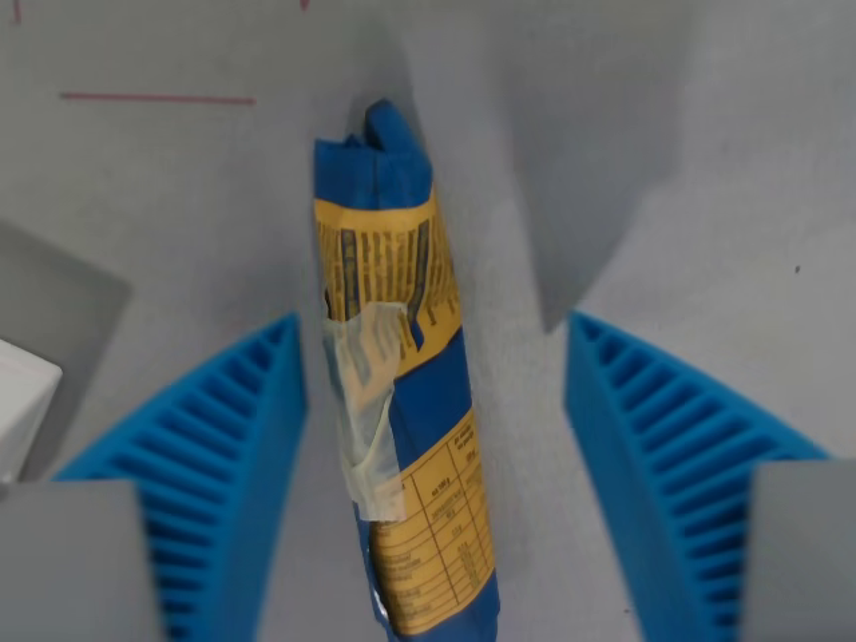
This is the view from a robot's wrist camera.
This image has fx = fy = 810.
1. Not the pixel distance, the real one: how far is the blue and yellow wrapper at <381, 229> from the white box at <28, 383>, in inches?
4.3 inches
